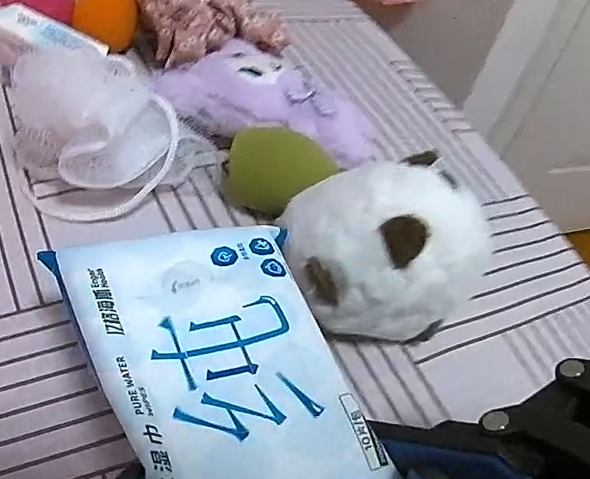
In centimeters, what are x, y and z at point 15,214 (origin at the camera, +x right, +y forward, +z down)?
(-12.2, 26.4, -1.4)

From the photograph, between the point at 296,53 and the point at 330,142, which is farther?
the point at 296,53

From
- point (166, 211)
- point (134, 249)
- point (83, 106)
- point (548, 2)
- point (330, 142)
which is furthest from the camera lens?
point (548, 2)

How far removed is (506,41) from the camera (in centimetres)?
82.8

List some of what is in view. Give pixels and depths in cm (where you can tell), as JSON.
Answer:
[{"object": "orange sponge", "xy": [102, 14], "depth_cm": 33.4}, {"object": "green sponge", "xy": [270, 174], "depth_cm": 27.8}, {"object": "purple plush", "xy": [270, 91], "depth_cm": 30.4}, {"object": "white panda plush", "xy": [390, 246], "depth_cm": 21.9}, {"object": "white mesh puff", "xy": [89, 108]}]

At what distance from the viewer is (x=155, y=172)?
279 millimetres

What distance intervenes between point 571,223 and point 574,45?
557 millimetres

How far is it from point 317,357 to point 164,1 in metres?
0.229

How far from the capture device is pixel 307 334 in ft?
0.571

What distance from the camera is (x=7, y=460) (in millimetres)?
192

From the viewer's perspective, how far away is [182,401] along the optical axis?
15.3 cm

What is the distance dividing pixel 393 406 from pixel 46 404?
0.431 feet

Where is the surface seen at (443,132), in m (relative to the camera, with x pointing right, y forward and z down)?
(0.091, 0.386, -0.067)

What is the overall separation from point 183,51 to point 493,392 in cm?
23.1

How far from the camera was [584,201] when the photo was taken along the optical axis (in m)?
1.282

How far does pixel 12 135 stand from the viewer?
29.6cm

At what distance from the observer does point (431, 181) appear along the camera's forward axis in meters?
0.229

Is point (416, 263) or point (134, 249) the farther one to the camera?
point (416, 263)
